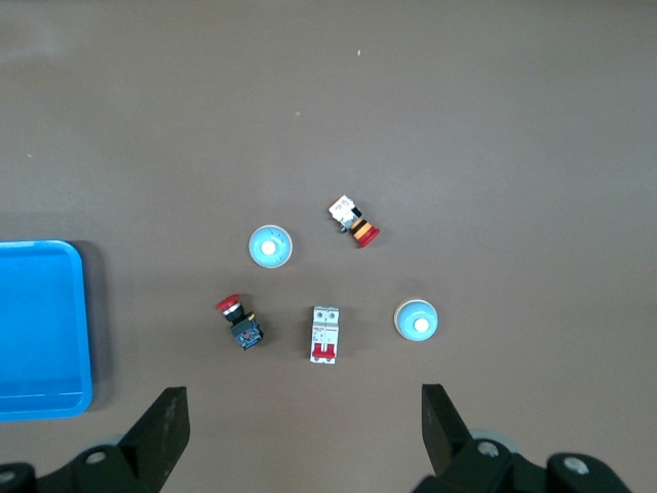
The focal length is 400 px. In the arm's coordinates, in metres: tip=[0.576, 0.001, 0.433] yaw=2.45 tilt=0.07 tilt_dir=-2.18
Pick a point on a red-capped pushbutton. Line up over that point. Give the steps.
Red-capped pushbutton: at (224, 305)
Spot straight below the gripper: (322, 273)
Gap right in the image ≈ -0.142 m
Gap up in the image ≈ -0.042 m
Image right, in the arm's axes = (cos(yaw), sin(yaw)) = (cos(2.45), sin(2.45)) = (-0.770, 0.638)
Image up, in the arm's axes = (-sin(yaw), cos(yaw)) = (-0.638, -0.770)
Move = gap right × image right + gap up × image up = -0.142 × (-0.770, 0.638) + (-0.042) × (-0.638, -0.770) = (0.136, -0.058) m
Goal = tip + move = (0.576, 0.001) + (0.136, -0.058) = (0.712, -0.057) m
Length of the move = √(0.136² + (-0.058)²) = 0.148 m
Lined up before moving (within 0.02 m)? 0.148 ≥ 0.02, so no
